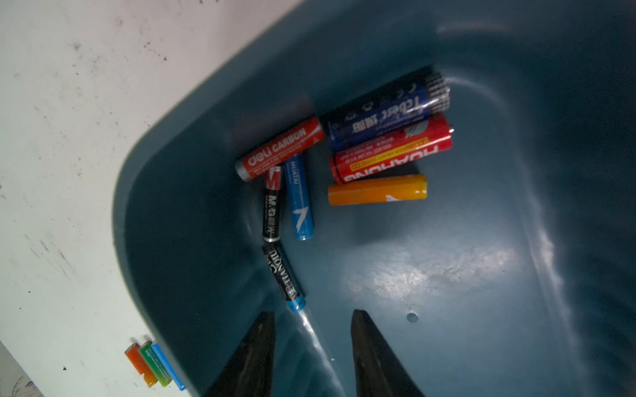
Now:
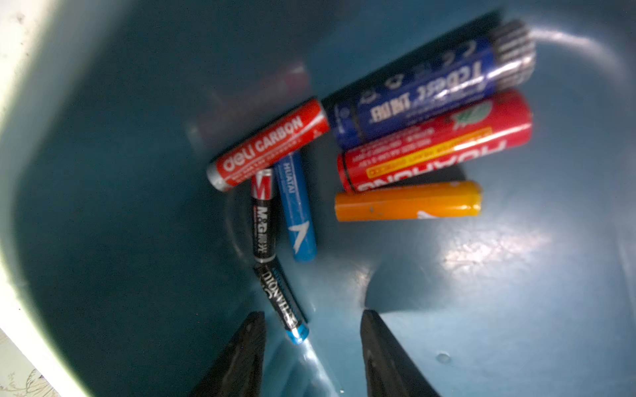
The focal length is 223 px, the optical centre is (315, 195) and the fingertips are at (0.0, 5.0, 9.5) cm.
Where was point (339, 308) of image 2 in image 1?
[330, 281]
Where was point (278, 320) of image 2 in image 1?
[281, 292]
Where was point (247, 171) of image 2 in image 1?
[265, 166]
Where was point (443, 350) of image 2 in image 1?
[411, 310]
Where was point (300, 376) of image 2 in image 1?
[298, 344]
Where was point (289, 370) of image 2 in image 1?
[288, 338]
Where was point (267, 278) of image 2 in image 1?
[273, 255]
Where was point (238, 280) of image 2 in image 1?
[249, 259]
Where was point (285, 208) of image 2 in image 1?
[290, 196]
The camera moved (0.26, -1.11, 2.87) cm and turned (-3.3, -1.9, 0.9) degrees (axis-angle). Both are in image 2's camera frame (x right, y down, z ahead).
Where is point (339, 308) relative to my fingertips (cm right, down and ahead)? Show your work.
Same point in image 1: (330, 281)
Lens distortion: small
Without the rotation = (330, 281) rotated by (3.3, 1.9, -0.9) degrees = (338, 266)
Parallax in y = 266 − 308 = -42 px
Pixels from centre = 266 − 195 = 71 px
Depth = (focal length × move down − pixels from centre × move ahead) ÷ parallax = (223 × (-1.11) − 71 × 2.87) ÷ (-42) = (-247.53 − 203.77) ÷ (-42) = -451.3 ÷ (-42) = 10.7 cm
Right of the camera ≈ 1.2 cm
Down from the camera ≈ 5.1 cm
From the fingertips = (right, down, depth) − fingertips = (1.2, 5.1, 10.7) − (0.0, 5.0, 9.5) = (1.2, 0.1, 1.2) cm
Between the fingers? maybe
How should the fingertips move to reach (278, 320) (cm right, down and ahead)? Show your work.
Same point in image 1: (281, 292)
Lens distortion: small
Without the rotation = (281, 292) rotated by (3.3, 1.9, -0.9) degrees = (291, 277)
Parallax in y = 277 − 320 = -43 px
Pixels from centre = 277 − 195 = 82 px
Depth = (focal length × move down − pixels from centre × move ahead) ÷ parallax = (223 × (-1.11) − 82 × 2.87) ÷ (-43) = (-247.53 − 235.34) ÷ (-43) = -482.87 ÷ (-43) = 11.2 cm
Right of the camera ≈ -1.9 cm
Down from the camera ≈ 5.9 cm
From the fingertips = (right, down, depth) − fingertips = (-1.9, 5.9, 11.2) − (0.0, 5.0, 9.5) = (-1.9, 0.9, 1.7) cm
Between the fingers? maybe
